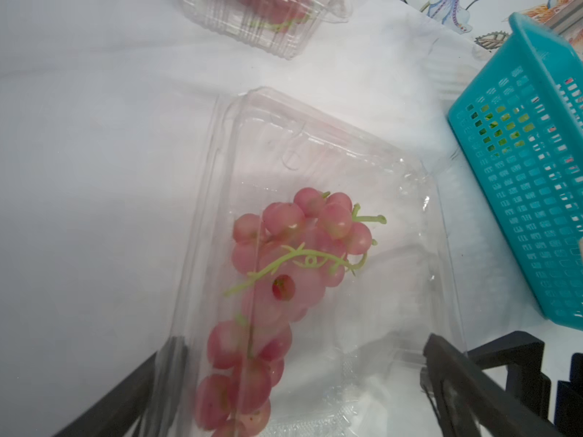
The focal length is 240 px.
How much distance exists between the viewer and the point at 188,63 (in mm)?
176

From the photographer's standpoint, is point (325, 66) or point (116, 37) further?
point (325, 66)

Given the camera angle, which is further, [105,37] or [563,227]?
[563,227]

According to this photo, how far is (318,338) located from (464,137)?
0.998 ft

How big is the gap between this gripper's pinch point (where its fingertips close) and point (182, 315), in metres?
0.072

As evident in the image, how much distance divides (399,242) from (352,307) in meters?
0.076

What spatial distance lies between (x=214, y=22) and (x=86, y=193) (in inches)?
5.85

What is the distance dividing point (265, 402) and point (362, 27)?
36.3cm

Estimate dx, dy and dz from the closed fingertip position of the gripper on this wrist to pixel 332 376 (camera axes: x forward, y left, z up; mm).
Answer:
(55, -19, -42)

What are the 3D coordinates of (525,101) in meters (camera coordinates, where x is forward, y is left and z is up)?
(0.231, -0.240, 0.112)

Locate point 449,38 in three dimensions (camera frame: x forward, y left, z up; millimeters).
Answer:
(413, -285, 303)

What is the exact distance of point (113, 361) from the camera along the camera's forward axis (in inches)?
4.59

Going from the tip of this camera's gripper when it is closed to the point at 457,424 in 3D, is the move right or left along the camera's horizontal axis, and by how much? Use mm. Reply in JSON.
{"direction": "right", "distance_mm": 47}

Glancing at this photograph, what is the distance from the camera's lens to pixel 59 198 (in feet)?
0.412

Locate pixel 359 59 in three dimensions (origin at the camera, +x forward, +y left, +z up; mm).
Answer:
(268, -77, 168)

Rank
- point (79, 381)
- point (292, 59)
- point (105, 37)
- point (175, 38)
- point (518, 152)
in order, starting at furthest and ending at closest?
point (518, 152), point (292, 59), point (175, 38), point (105, 37), point (79, 381)

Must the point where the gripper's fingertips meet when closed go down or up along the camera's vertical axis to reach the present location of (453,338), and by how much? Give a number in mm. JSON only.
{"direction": "down", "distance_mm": 49}

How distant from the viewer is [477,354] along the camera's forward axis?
0.510 ft

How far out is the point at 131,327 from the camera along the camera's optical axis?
12.2 centimetres

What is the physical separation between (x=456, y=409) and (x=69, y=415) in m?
0.148

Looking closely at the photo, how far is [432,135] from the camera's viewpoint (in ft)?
0.946

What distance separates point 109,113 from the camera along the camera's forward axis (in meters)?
0.145

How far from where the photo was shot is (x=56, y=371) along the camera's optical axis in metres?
0.109

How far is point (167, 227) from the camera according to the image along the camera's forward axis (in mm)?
140

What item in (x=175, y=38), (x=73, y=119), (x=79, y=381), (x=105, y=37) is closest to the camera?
(x=79, y=381)

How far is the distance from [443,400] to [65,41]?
0.247 metres
